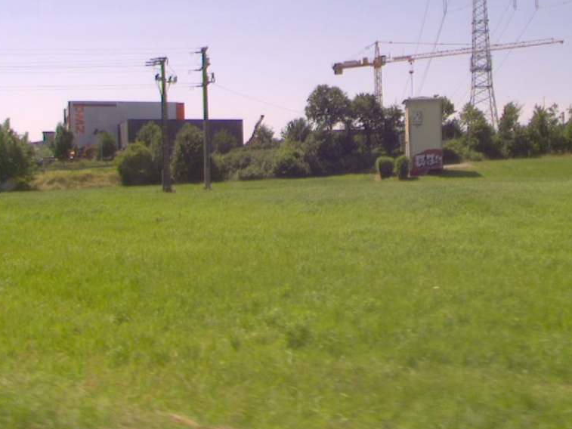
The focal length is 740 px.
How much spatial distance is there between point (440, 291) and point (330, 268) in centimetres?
507

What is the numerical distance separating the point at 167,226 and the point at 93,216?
9667 millimetres

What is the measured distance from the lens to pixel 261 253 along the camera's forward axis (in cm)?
2164

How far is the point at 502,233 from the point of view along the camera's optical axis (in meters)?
23.9

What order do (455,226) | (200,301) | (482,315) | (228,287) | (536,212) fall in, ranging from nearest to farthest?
(482,315), (200,301), (228,287), (455,226), (536,212)

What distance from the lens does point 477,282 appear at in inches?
583

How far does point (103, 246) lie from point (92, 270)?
219 inches

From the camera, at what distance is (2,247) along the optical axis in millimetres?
26370

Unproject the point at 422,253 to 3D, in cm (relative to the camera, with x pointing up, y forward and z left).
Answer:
(-103, 2036, -379)

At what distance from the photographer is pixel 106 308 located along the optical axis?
14672mm

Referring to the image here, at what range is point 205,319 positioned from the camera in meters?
13.2

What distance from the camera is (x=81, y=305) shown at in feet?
49.9

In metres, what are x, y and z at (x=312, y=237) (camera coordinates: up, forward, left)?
(-0.73, 24.80, -0.92)

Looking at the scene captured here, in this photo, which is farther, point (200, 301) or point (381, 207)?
point (381, 207)

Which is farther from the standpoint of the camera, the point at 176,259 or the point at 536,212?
the point at 536,212

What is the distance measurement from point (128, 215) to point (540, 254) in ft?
85.7

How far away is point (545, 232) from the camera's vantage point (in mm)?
23937

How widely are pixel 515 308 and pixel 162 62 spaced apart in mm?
71834

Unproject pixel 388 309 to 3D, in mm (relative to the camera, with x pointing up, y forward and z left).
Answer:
(-1608, 13072, -1835)

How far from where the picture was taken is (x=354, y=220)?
31.8 m

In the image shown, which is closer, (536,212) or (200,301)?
(200,301)

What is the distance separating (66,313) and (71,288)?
2308 millimetres

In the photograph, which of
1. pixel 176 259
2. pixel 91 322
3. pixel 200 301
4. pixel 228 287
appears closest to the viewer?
pixel 91 322
